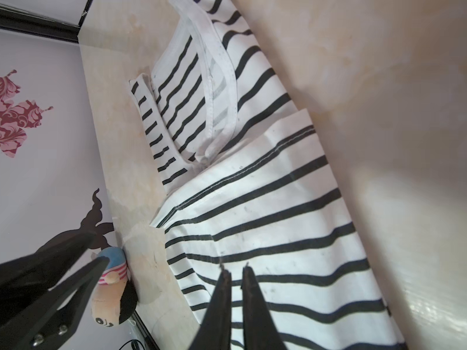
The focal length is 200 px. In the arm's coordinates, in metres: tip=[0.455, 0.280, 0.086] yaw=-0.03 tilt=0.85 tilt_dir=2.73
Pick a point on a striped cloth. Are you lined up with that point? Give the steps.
Striped cloth: pixel (254, 207)
Going straight down, the gripper lands at: (289, 238)
Gap right in the image ~ -0.027 m
Gap up in the image ~ 0.013 m
Image right, in the arm's axes = (cos(yaw), sin(yaw)) = (cos(-0.03), sin(-0.03)) = (1.000, -0.030)
Image up, in the arm's axes = (-sin(yaw), cos(yaw)) = (0.030, 1.000)
Move = gap right * image right + gap up * image up = -0.027 * (1.000, -0.030) + 0.013 * (0.030, 1.000) = (-0.027, 0.014) m
Goal = tip + move = (0.455, 0.280) + (-0.027, 0.014) = (0.428, 0.294) m
Length of the move = sqrt((-0.027)**2 + 0.014**2) = 0.030 m
Lined up (within 0.02 m)? 0.030 >= 0.02, so no
